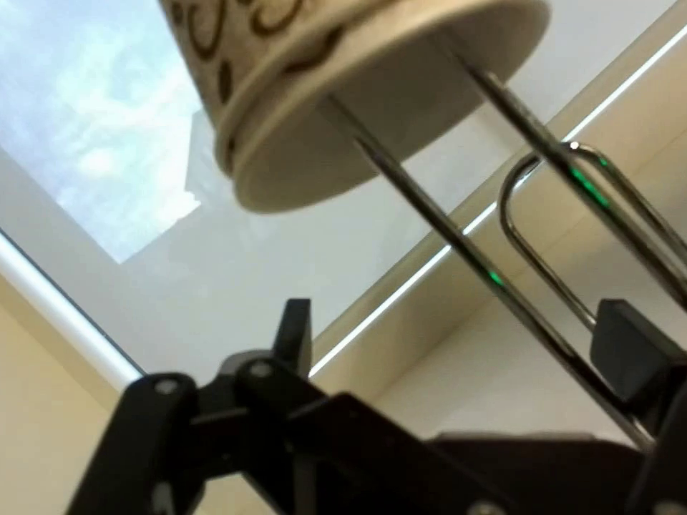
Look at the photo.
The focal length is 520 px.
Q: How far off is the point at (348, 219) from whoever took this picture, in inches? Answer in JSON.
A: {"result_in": 39.2}
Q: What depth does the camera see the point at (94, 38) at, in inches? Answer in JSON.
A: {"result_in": 40.1}
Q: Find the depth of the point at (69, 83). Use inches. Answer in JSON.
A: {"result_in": 40.5}
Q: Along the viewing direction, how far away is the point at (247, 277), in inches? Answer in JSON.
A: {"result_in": 40.5}
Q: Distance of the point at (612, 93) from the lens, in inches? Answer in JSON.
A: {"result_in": 35.7}
